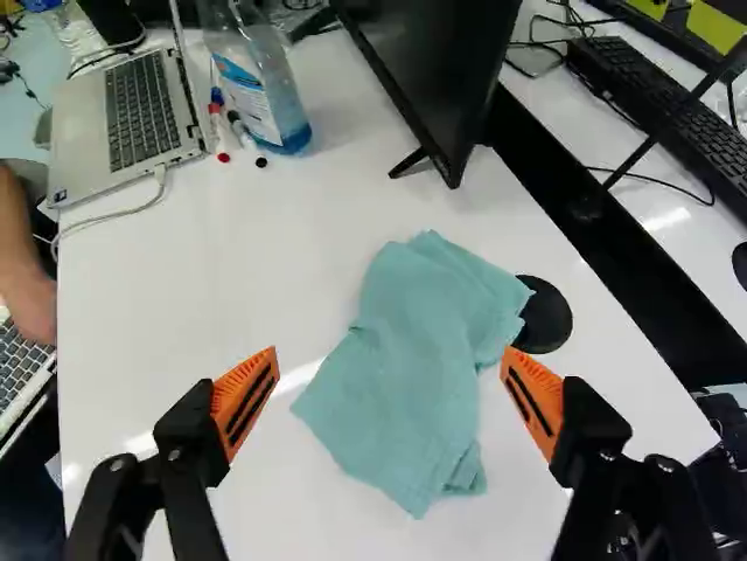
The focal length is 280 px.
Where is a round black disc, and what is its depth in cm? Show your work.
Location: (544, 316)
Edge pixels: (541, 353), (545, 280)
Size in the image = √((545 - 541)² + (353 - 280)²) = 73 px
Actual size ≈ 8.3 cm
Depth = focal length · actual size / size in the image = 280 · 8.3 / 73 = 31.8 cm
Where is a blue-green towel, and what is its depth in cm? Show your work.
Location: (409, 361)
Edge pixels: (368, 484), (489, 264)
Size in the image = √((489 - 368)² + (484 - 264)²) = 251 px
Actual size ≈ 25.0 cm
Depth = focal length · actual size / size in the image = 280 · 25.0 / 251 = 27.9 cm
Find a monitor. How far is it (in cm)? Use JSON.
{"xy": [432, 70], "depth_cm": 27.1}
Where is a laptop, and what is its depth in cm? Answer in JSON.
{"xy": [134, 111], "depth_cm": 43.1}
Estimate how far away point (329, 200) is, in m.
0.372
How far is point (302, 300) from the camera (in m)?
0.320
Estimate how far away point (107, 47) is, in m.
0.497
